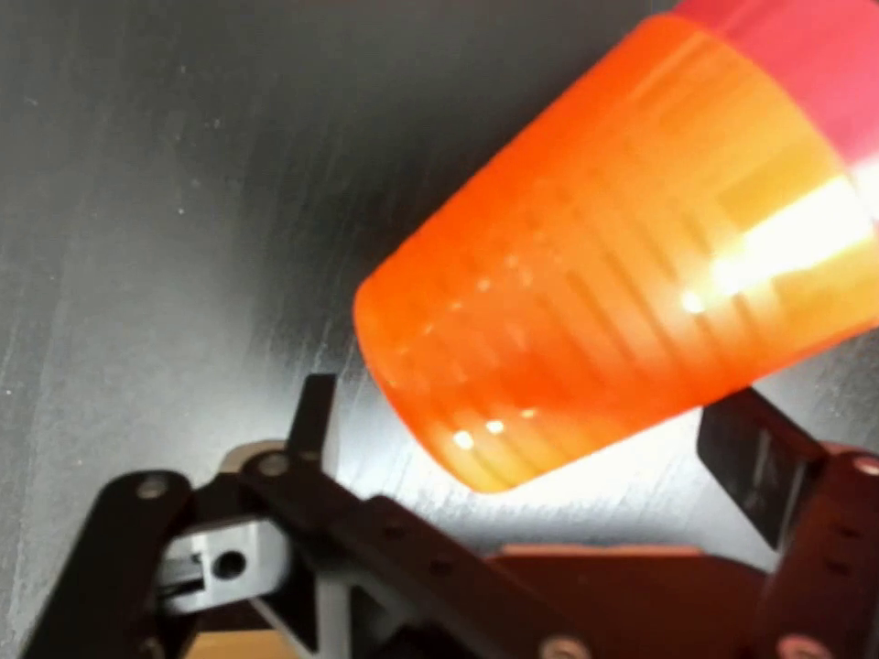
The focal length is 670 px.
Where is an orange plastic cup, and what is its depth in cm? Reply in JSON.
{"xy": [648, 259], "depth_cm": 11.0}
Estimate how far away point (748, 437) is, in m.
0.138
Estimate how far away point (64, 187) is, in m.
0.170
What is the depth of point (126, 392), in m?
0.181
